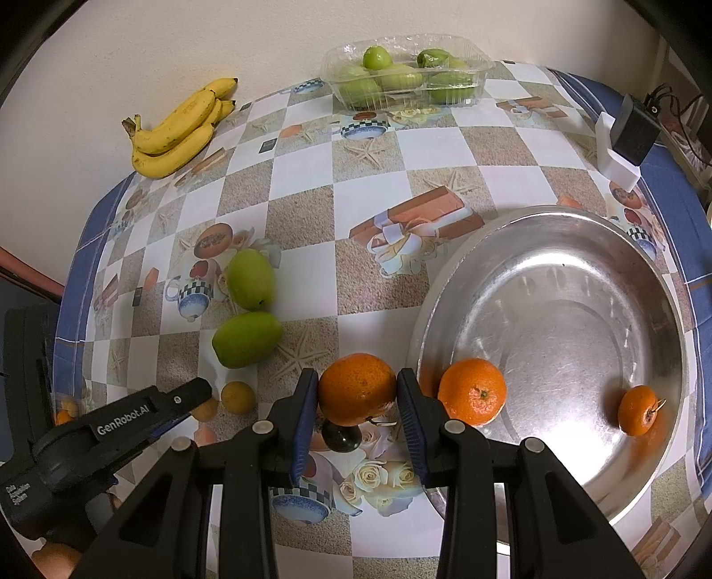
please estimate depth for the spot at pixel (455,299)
Around 15.9 centimeters
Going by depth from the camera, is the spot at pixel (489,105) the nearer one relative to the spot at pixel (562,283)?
Nope
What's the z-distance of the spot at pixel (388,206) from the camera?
Around 21.1 centimeters
